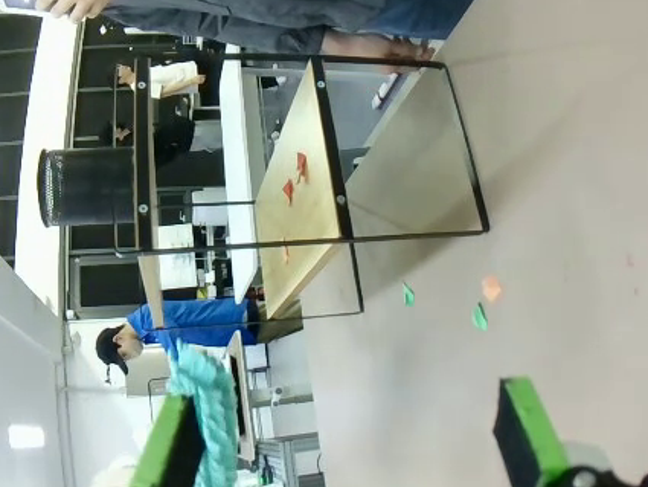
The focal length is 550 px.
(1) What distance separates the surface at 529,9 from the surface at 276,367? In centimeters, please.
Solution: roughly 411.6 cm
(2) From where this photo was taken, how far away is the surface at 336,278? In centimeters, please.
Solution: roughly 103.4 cm
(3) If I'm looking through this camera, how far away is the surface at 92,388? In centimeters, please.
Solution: roughly 473.5 cm
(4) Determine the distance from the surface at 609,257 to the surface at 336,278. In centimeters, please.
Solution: roughly 68.5 cm
